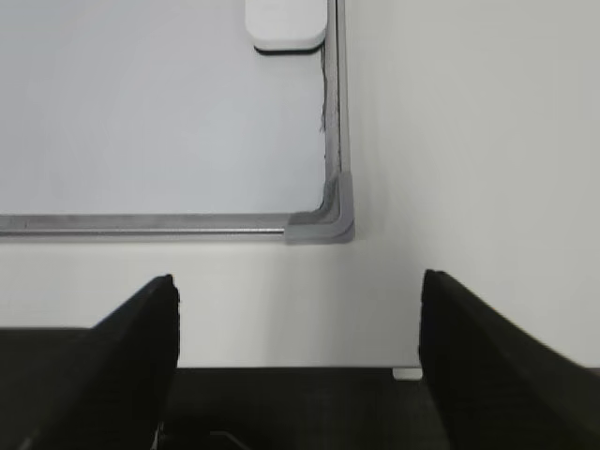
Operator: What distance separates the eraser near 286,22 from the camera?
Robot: Roughly 365 mm
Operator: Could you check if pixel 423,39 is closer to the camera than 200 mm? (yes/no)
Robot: No
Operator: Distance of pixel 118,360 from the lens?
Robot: Roughly 84 mm
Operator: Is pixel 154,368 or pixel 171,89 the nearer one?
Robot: Pixel 154,368
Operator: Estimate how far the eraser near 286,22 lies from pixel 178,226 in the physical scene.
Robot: Roughly 182 mm
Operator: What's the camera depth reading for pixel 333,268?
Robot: Roughly 302 mm
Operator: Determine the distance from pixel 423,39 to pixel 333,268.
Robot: Roughly 195 mm
